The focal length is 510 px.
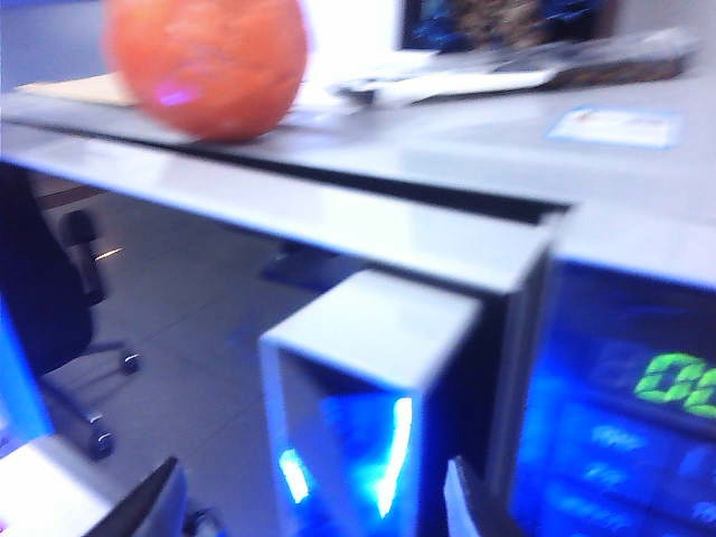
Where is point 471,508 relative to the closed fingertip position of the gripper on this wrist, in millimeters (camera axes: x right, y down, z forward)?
(26, 3, -12)

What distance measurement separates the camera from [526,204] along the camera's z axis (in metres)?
0.156

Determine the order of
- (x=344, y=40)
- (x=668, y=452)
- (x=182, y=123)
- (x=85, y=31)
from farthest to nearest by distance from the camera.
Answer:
(x=344, y=40), (x=85, y=31), (x=182, y=123), (x=668, y=452)

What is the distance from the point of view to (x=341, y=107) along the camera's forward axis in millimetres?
270

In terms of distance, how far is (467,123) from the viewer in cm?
23.4

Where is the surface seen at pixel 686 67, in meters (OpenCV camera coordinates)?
(0.196, -0.121, 0.310)

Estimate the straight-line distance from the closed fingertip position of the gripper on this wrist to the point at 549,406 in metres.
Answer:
0.078

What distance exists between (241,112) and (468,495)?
148mm

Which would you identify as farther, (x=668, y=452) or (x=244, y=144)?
(x=244, y=144)

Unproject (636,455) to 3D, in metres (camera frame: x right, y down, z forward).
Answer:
(0.072, 0.050, 0.135)

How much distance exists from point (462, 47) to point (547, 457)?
0.508m

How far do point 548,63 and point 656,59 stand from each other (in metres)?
0.064

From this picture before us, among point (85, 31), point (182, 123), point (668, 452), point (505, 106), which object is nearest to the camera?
point (668, 452)

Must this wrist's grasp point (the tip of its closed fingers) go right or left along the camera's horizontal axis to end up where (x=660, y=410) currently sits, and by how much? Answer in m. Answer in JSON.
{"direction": "right", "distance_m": 0.082}

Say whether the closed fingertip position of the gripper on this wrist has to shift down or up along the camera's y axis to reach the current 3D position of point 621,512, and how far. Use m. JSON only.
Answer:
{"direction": "down", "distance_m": 0.033}

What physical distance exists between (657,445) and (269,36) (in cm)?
17.3

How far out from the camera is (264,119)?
0.191 metres

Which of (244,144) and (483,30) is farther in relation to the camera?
(483,30)

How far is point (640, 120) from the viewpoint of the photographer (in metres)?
0.228

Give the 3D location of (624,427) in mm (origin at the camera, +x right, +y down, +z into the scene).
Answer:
(68, 42, 134)

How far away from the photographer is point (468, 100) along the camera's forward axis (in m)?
0.276

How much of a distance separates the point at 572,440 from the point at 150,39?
0.182 meters

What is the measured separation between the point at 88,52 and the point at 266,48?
475 mm

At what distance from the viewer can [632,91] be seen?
0.281 m

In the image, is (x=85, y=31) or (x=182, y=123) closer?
(x=182, y=123)

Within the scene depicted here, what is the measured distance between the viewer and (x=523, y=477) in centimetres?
16.0

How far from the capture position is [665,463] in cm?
13.2
